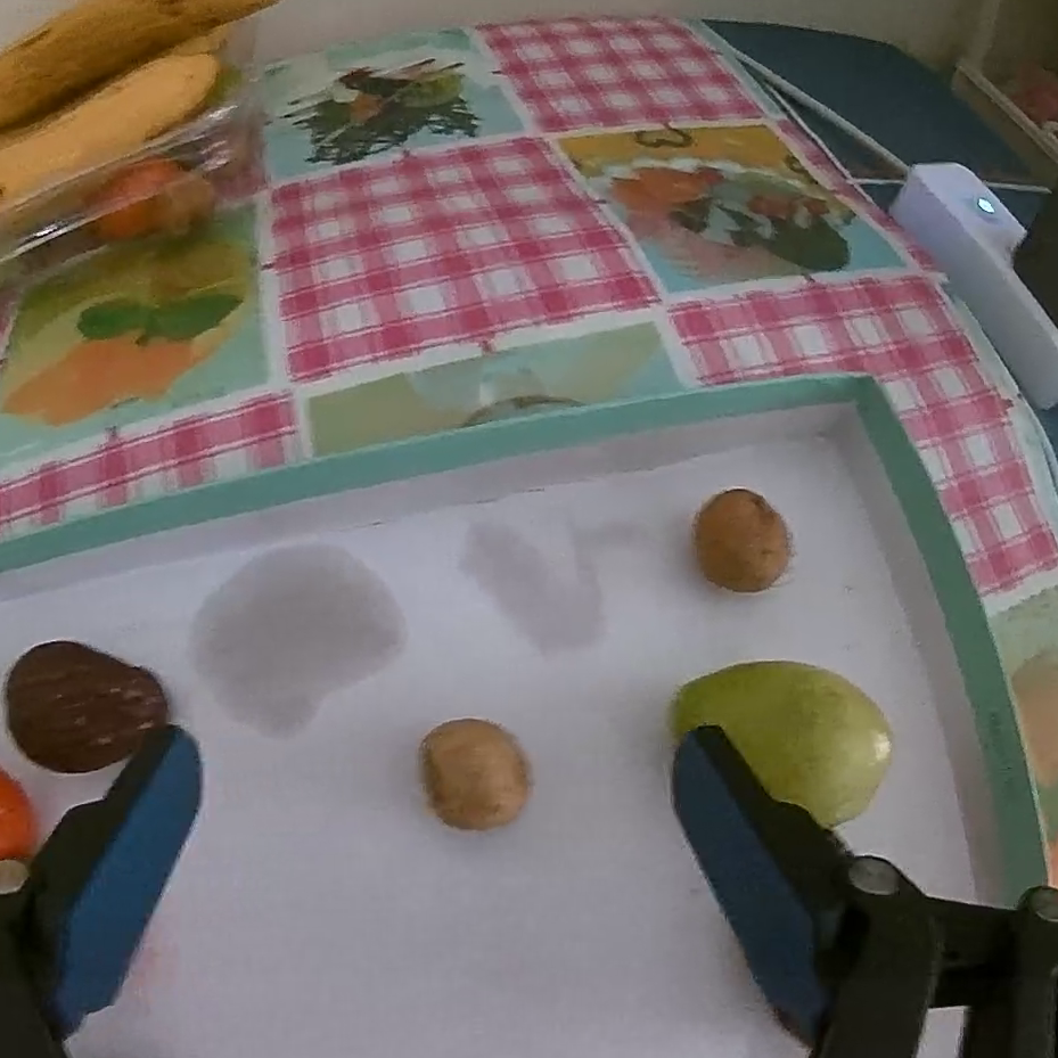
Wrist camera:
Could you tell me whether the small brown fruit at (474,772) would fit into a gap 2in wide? Yes.
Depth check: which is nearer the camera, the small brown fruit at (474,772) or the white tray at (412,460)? Looks like the small brown fruit.
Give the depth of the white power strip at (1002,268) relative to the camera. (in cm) 18.9cm, roughly.
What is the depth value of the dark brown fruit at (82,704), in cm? Estimated at 15.2cm.
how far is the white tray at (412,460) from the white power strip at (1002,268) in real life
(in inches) Roughly 9.7in in a straight line.
